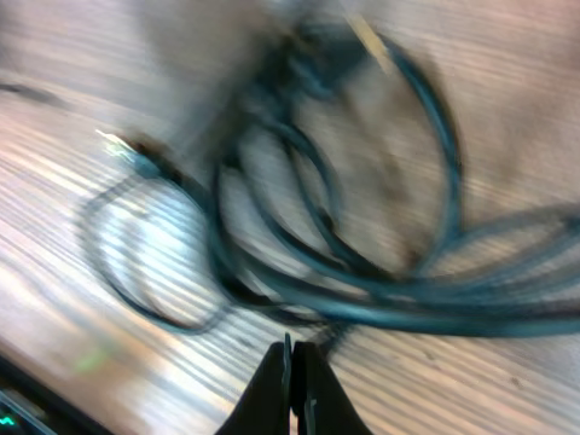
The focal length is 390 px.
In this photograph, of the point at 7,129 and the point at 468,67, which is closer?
the point at 468,67

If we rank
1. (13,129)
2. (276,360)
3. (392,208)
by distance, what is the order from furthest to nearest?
(13,129), (392,208), (276,360)

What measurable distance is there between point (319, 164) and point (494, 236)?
0.077m

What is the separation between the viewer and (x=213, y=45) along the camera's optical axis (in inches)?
6.99

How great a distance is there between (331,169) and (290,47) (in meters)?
0.054

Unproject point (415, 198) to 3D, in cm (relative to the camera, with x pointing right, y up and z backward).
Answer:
(5.1, 0.8, -16.0)

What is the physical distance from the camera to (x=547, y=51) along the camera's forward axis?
0.416ft

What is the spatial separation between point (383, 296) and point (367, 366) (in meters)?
0.042

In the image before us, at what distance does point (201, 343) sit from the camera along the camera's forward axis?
24.2 cm

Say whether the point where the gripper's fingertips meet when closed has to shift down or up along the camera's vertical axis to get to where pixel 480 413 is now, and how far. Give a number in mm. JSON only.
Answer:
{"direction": "down", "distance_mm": 55}

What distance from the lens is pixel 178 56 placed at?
0.187 metres

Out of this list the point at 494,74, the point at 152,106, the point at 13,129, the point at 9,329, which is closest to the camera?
the point at 494,74

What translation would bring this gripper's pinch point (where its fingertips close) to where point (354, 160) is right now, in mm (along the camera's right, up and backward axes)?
(26, 59, -71)

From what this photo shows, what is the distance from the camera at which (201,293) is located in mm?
229

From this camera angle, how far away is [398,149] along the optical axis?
15.7 centimetres

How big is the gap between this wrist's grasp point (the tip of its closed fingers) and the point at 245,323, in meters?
0.131

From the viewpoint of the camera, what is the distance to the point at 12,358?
1.182ft

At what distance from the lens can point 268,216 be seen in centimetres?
19.3

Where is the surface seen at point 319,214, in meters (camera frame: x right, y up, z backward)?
(0.014, 0.001, -0.181)

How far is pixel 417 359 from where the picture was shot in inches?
7.15

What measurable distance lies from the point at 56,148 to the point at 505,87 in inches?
9.71

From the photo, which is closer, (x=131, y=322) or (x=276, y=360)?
(x=276, y=360)

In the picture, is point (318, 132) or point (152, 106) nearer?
point (318, 132)

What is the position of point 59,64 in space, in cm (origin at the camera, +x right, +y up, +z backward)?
(-13.0, 8.6, -22.1)

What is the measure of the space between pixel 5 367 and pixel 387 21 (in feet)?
1.372

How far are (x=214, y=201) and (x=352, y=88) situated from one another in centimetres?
9.0

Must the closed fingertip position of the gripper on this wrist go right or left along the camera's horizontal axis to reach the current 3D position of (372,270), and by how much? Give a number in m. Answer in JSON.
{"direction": "right", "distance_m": 0.036}
